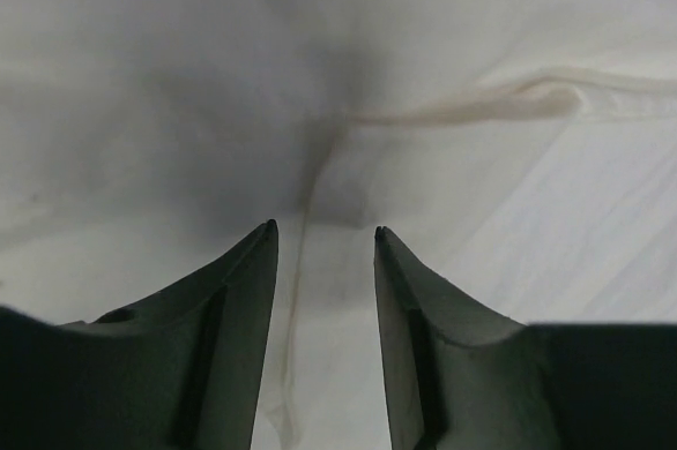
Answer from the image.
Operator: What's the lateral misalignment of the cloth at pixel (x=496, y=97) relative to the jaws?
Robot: The sideways correction needed to align the end effector with the cloth at pixel (x=496, y=97) is 0.062 metres right.
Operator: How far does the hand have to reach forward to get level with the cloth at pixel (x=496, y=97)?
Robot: Along the gripper's pointing direction, the cloth at pixel (x=496, y=97) lies ahead of the fingertips by 0.052 metres.
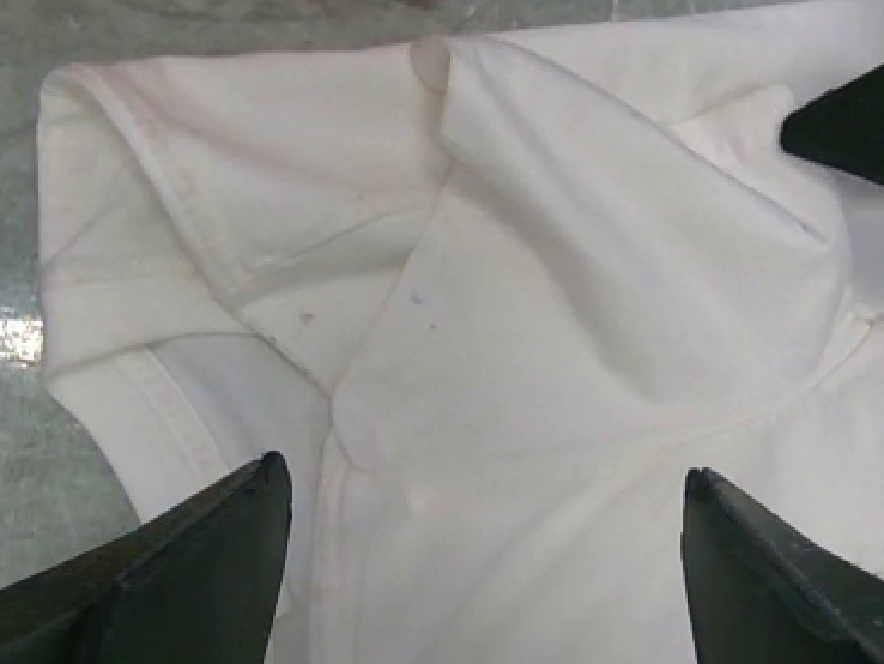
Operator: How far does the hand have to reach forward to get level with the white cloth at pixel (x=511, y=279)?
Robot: Along the gripper's pointing direction, the white cloth at pixel (x=511, y=279) lies ahead of the fingertips by 0.148 metres.
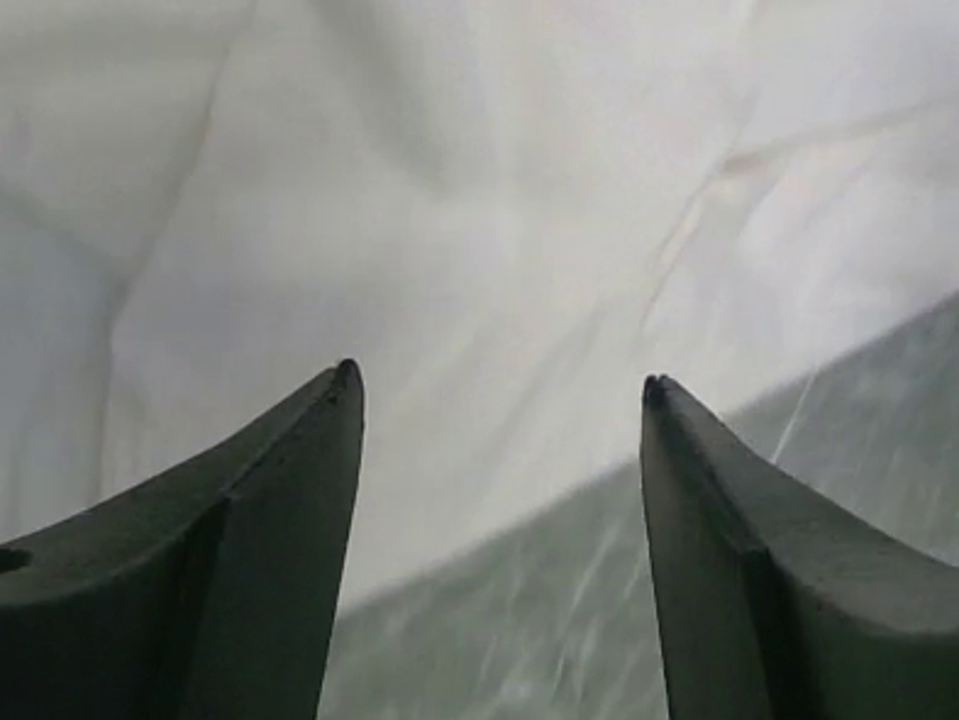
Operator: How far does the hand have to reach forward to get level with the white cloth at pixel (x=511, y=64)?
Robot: Along the gripper's pointing direction, the white cloth at pixel (x=511, y=64) lies ahead of the fingertips by 0.157 metres.
